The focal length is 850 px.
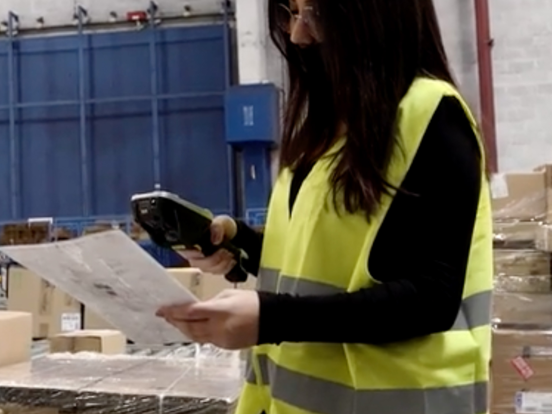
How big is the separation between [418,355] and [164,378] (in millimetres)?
1192

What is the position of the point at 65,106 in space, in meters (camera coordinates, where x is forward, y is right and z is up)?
(6.32, -1.59, 0.76)

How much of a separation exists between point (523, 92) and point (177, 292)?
205 inches

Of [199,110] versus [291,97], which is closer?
[291,97]

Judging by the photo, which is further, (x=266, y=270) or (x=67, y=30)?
(x=67, y=30)

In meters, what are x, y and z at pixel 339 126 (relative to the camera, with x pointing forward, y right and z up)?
(1.10, 0.08, 0.10)

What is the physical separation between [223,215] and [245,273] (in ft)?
0.31

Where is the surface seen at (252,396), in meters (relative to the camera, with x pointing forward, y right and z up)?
(1.16, -0.03, -0.26)

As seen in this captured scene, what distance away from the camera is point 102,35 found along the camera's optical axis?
6268 millimetres

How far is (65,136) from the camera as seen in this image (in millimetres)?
6343

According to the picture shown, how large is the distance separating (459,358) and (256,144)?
4.71 m

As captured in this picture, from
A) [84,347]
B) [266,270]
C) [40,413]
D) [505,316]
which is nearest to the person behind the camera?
[266,270]

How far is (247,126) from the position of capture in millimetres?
5470

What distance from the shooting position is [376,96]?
0.95 metres

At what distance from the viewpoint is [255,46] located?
5.80 meters

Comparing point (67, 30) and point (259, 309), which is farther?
point (67, 30)

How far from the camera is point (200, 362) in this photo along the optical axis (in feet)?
7.47

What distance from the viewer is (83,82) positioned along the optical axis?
20.5ft

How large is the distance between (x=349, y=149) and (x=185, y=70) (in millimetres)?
5390

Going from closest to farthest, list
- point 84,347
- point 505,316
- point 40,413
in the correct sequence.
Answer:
point 40,413, point 84,347, point 505,316

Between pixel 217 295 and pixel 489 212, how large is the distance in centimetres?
34

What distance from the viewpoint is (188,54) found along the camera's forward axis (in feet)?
20.3

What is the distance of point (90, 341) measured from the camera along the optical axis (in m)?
2.70
